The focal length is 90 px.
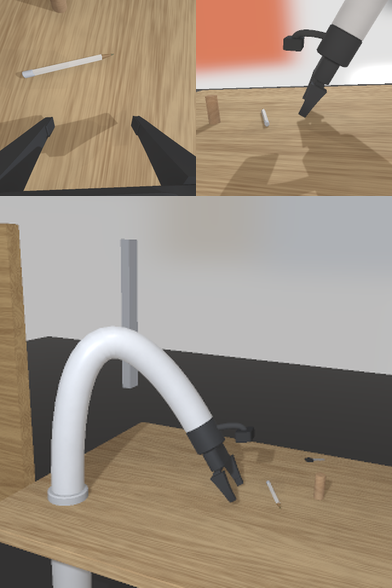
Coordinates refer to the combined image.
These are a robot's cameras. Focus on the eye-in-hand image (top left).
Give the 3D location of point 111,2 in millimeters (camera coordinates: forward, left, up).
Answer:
(171, -23, 172)

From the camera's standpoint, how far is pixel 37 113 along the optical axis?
0.410 ft

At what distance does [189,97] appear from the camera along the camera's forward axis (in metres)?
0.164

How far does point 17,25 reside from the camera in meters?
0.139

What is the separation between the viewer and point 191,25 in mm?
191

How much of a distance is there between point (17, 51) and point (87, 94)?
118 mm

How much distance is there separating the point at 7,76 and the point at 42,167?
0.129m

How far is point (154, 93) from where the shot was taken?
0.155 m

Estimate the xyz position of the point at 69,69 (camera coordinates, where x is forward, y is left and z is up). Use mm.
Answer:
(141, 43, 43)

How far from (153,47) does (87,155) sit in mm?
205

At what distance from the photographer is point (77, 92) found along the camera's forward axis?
0.137 meters

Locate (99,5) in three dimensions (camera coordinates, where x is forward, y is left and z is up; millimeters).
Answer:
(166, -1, 164)

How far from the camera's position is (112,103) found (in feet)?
0.467

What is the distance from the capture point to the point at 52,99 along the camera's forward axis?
5.14 inches

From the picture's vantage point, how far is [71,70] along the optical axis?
141 mm

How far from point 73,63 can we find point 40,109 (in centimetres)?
7.9
